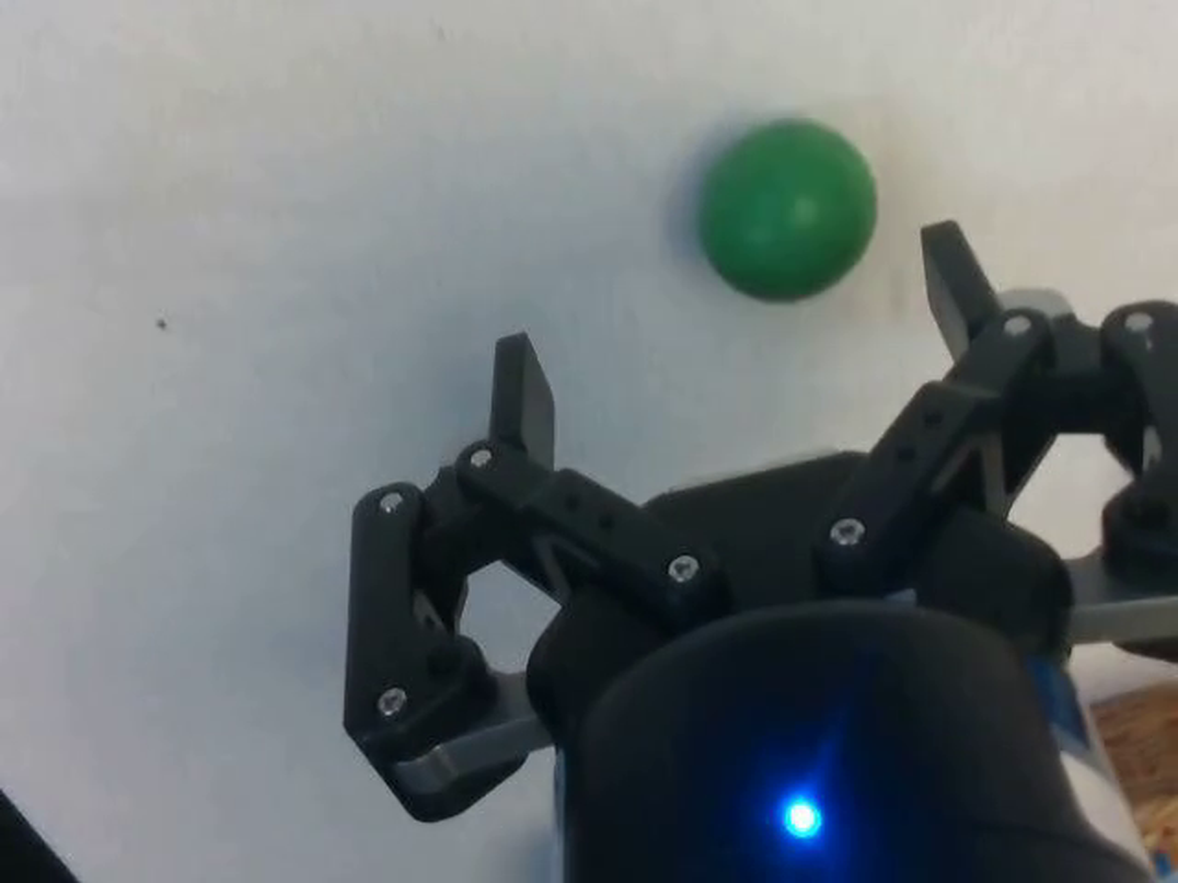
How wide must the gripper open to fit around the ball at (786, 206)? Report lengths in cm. 4.3 cm
